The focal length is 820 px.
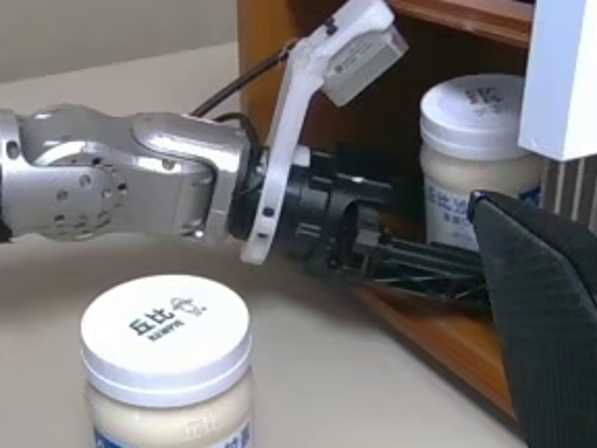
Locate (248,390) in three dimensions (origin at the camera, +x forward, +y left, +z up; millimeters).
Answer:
(268, 17, -53)

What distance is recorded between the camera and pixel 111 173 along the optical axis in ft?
1.130

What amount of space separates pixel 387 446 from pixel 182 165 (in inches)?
5.73

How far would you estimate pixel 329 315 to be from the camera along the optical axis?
0.430 meters

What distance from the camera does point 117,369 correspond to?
0.243m

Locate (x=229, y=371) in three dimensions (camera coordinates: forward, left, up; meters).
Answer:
(0.253, 0.021, -0.045)

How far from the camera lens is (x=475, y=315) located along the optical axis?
382 millimetres

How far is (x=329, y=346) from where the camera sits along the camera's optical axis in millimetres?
409

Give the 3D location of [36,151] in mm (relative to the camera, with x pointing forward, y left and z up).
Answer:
(334, 110, 30)

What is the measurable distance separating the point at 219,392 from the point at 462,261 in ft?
0.505

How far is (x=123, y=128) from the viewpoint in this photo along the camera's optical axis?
14.01 inches

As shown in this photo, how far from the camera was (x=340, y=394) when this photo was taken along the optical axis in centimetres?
38.0

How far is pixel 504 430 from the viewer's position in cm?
36.4

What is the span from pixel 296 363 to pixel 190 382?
6.12 inches

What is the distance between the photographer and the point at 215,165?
14.10 inches
